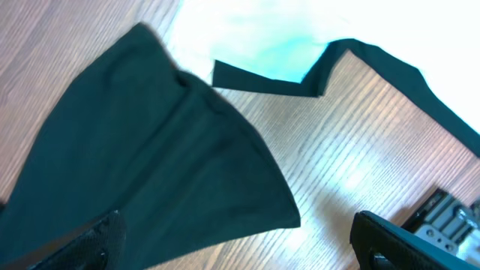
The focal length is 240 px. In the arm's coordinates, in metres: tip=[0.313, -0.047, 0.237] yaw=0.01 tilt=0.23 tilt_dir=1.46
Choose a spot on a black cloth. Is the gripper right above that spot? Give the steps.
Black cloth: pixel (147, 151)
Going straight down, the gripper lands at: (233, 125)
Error right in the picture ≈ -0.117 m
Error up in the picture ≈ -0.036 m
Picture right, in the arm's axes = (cos(yaw), sin(yaw)) = (cos(0.01), sin(0.01)) = (1.000, 0.010)
Picture up, in the arm's axes = (-sin(yaw), cos(yaw)) = (-0.010, 1.000)
Move = error right * picture right + error up * picture up = -0.117 * (1.000, 0.010) + (-0.036) * (-0.010, 1.000) = (-0.117, -0.037) m
Target = tip + move = (0.313, -0.047) + (-0.117, -0.037) = (0.196, -0.084) m
Distance to move = sqrt((-0.117)^2 + (-0.037)^2) = 0.123 m
Lined up (within 0.02 m)? 0.123 >= 0.02, so no
